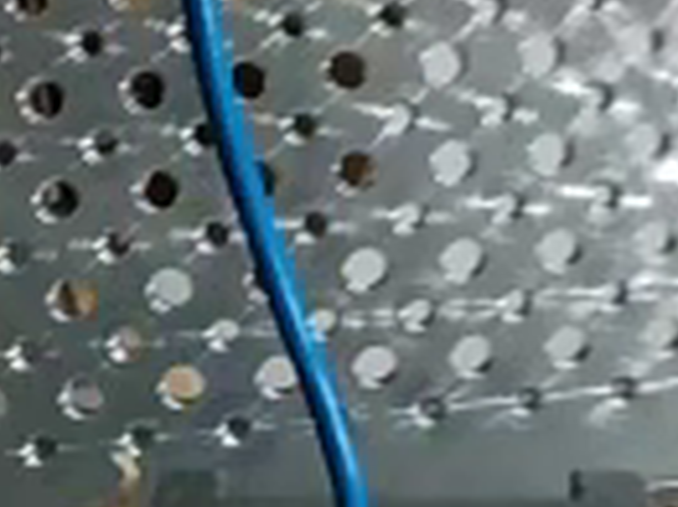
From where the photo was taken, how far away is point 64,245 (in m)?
0.312

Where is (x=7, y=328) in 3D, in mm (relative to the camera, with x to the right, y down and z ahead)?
(-66, 15, 313)

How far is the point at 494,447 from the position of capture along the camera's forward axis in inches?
12.54

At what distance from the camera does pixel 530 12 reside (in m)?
0.313

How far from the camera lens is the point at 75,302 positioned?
12.43 inches

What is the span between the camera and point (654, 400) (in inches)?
12.56

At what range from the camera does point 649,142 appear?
31.7 centimetres

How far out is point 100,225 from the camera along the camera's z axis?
0.312 metres

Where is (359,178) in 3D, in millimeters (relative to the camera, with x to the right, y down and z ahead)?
(4, -15, 318)

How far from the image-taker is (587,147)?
1.035 ft

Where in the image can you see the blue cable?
(240,142)

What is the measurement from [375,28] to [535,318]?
0.067 m

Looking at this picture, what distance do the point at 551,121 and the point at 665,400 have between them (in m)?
0.062

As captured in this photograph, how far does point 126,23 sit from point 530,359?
105 mm

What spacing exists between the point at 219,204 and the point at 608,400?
89 millimetres
